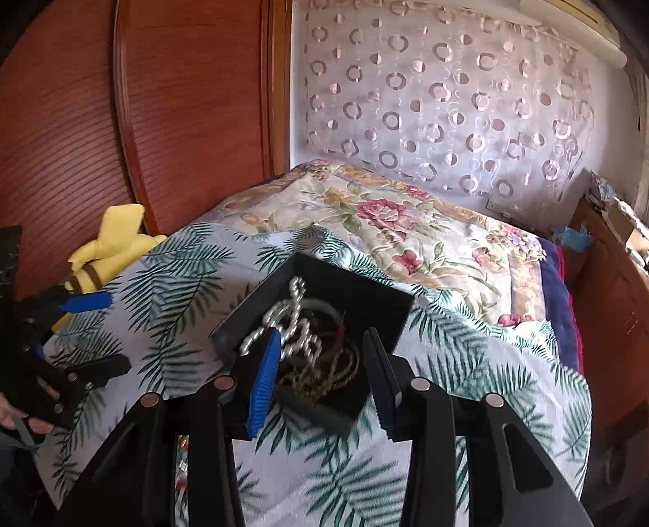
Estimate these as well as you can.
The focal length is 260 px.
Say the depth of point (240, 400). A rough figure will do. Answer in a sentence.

As far as I can tell, point (240, 400) is 7cm from the camera.

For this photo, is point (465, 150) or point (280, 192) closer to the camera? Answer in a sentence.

Point (465, 150) and point (280, 192) differ in depth, and the closer of them is point (280, 192).

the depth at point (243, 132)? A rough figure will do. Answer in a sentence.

Seen from the camera, point (243, 132) lies at a depth of 104cm.

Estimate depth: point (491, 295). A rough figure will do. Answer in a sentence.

The image puts point (491, 295) at a depth of 69cm.

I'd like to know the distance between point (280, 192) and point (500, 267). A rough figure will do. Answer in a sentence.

The estimated distance from point (500, 267) to point (280, 192) is 94cm.

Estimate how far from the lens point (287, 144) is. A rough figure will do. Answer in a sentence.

From the viewpoint of this photo, point (287, 144) is 215cm away.

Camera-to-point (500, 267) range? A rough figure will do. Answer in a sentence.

Relative to the camera, point (500, 267) sits at a depth of 80cm.

